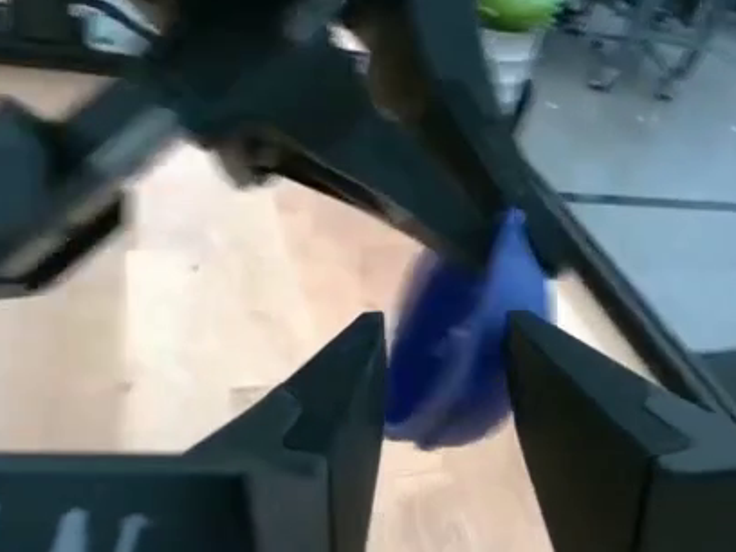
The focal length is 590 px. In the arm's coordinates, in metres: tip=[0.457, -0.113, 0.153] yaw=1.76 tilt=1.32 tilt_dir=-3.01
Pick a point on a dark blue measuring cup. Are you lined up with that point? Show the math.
Dark blue measuring cup: pixel (446, 408)
Going straight down, the gripper lands at: (417, 395)
Error right in the picture: about 0.006 m
Error up in the picture: about -0.002 m
Picture right, in the arm's axes = (cos(yaw), sin(yaw)) = (cos(1.76), sin(1.76)) = (-0.188, 0.982)
Picture up, in the arm's axes = (-sin(yaw), cos(yaw)) = (-0.982, -0.188)
Move = error right * picture right + error up * picture up = 0.006 * (-0.188, 0.982) + (-0.002) * (-0.982, -0.188) = (0.001, 0.006) m
Target = tip + move = (0.457, -0.113) + (0.001, 0.006) = (0.458, -0.107) m
Distance to move = sqrt(0.001^2 + 0.006^2) = 0.006 m
Lined up (within 0.02 m)? 0.006 < 0.02, so yes
